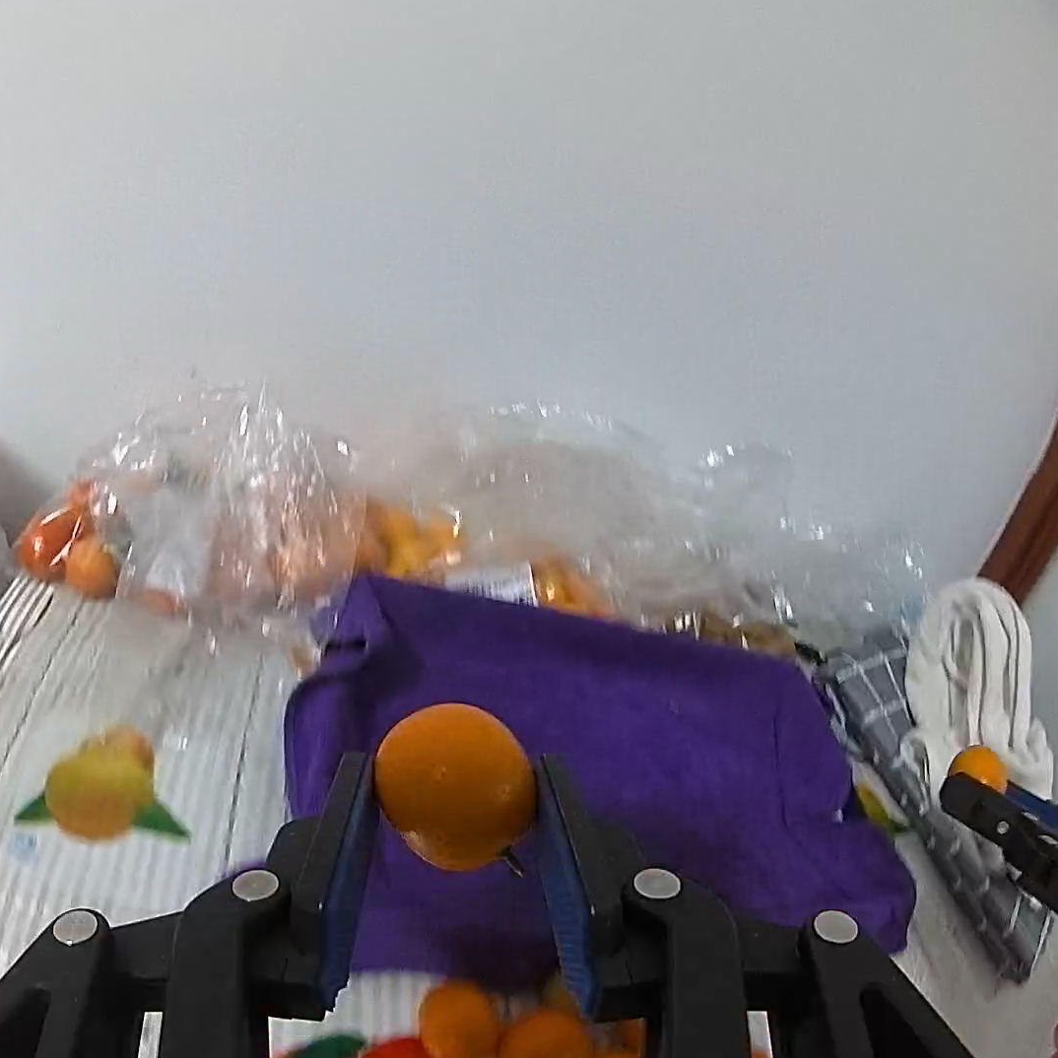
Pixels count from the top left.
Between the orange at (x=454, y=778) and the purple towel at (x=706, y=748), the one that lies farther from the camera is the purple towel.
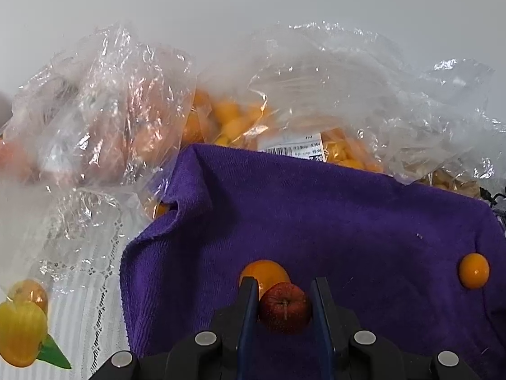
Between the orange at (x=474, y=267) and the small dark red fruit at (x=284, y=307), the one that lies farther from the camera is the orange.
